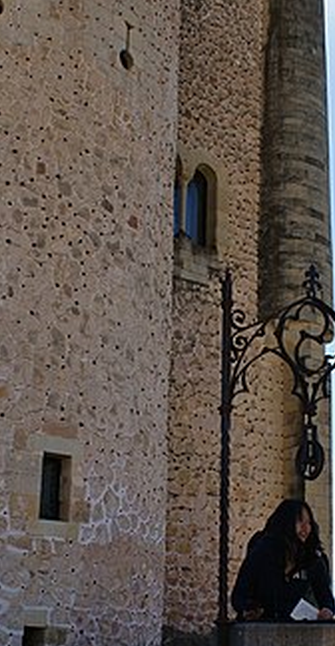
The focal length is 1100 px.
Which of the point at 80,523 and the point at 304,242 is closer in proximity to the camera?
the point at 80,523

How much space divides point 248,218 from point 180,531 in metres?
5.52

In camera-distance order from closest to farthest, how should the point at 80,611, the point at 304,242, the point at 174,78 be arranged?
the point at 80,611, the point at 174,78, the point at 304,242

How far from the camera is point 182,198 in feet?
57.8

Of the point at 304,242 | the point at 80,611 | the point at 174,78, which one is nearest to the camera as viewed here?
the point at 80,611

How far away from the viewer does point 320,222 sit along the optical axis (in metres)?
18.5

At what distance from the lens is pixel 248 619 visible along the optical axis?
481 centimetres

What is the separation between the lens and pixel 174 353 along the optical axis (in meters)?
16.6

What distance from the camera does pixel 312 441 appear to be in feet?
16.5

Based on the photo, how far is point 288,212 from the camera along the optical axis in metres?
18.3

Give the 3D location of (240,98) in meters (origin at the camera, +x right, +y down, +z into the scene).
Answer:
(1.24, -3.80, 18.85)

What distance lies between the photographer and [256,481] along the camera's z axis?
17.2 metres

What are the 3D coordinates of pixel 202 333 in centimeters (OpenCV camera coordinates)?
(54, 17, 1703)

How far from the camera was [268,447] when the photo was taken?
17.5m

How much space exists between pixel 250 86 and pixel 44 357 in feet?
29.4

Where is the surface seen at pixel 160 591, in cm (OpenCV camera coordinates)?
(-9, 325, 1313)

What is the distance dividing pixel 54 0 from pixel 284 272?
6771mm

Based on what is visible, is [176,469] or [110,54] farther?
[176,469]

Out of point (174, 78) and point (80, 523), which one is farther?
point (174, 78)

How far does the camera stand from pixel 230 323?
5173 millimetres

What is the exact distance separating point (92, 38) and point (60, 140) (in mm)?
1411

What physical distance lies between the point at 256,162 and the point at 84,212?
274 inches

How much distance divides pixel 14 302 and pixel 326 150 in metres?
9.10
